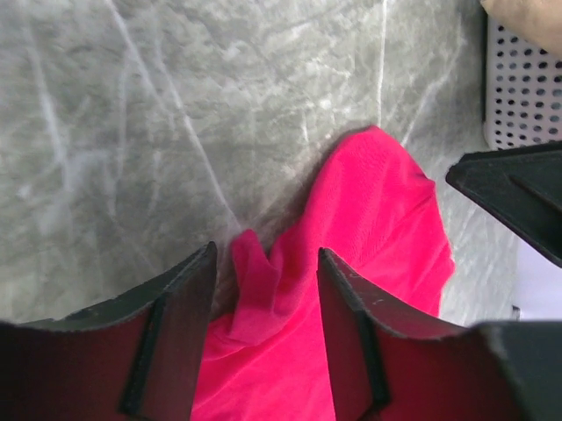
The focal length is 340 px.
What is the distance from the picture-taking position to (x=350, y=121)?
0.725ft

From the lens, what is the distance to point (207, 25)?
0.478 ft

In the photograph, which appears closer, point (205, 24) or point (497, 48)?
point (205, 24)

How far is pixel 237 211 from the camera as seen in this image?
175 mm

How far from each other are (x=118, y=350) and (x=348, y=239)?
6.80 inches

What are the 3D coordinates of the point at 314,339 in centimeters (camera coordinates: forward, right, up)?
(23.4, 2.4, -8.7)

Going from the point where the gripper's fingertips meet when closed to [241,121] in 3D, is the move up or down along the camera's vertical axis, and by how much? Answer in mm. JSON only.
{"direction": "up", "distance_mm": 62}

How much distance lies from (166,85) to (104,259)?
0.243ft

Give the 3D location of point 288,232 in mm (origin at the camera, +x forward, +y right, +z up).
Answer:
(189, 5, -11)

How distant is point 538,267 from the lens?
1.981ft

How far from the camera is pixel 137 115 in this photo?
0.134 m

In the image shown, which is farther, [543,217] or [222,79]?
[543,217]

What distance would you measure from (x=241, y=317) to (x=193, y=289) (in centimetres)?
6.4

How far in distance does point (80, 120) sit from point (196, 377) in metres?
0.099

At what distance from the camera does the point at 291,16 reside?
0.571ft

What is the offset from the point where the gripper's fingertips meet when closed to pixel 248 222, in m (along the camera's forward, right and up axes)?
(0.032, -0.010, 0.013)

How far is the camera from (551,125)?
1.016 ft

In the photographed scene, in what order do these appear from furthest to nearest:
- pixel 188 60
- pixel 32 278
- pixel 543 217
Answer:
pixel 543 217, pixel 188 60, pixel 32 278

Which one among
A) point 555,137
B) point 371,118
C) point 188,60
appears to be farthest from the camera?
point 555,137

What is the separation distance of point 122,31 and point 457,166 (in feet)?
0.635

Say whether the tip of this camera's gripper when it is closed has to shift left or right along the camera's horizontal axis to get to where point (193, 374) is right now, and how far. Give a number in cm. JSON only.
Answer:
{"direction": "left", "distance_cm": 2.2}

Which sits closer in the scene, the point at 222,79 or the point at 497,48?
the point at 222,79

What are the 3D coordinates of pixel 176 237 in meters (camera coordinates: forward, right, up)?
(0.155, -0.047, -0.011)

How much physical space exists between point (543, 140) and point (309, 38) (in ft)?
0.891

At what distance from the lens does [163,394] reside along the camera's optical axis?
0.275ft

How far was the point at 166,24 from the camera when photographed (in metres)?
0.134

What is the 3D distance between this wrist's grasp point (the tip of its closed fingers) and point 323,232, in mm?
52
